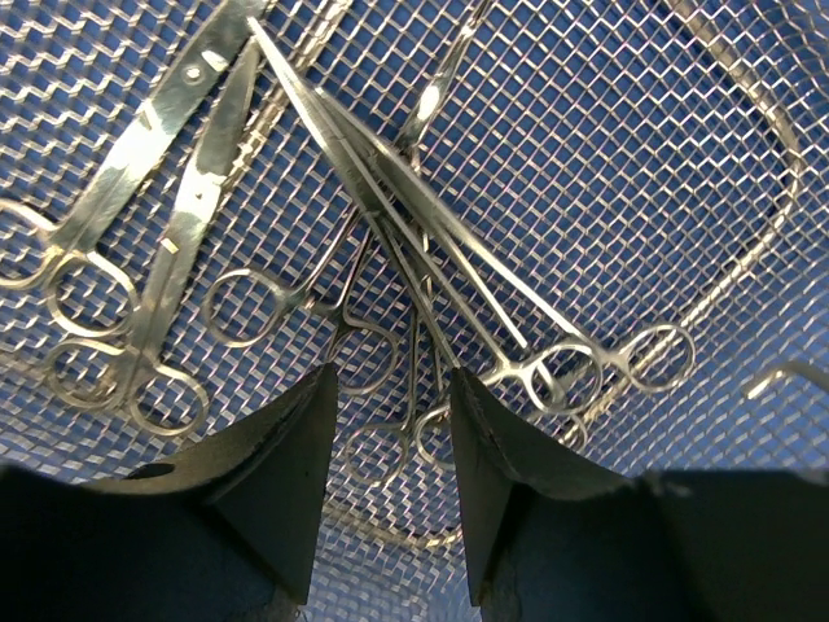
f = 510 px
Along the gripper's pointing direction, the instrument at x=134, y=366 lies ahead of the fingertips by 1.1 cm.
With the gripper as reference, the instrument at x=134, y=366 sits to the left.
